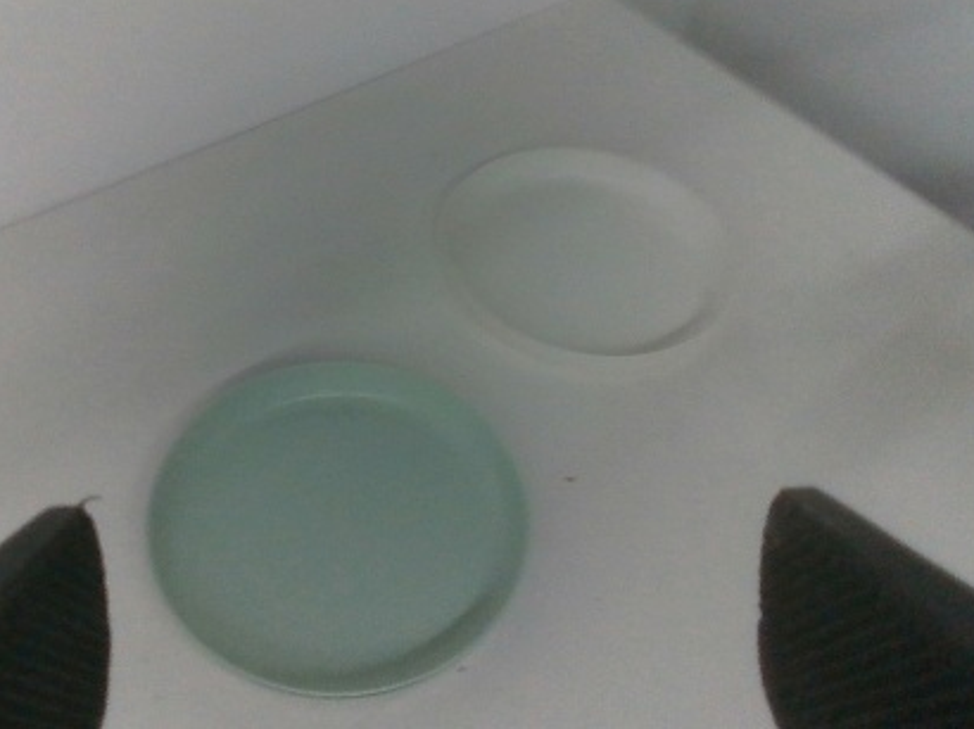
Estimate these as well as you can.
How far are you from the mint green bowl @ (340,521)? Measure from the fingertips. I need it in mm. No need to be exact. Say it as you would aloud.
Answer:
Four hundred thirty-six millimetres
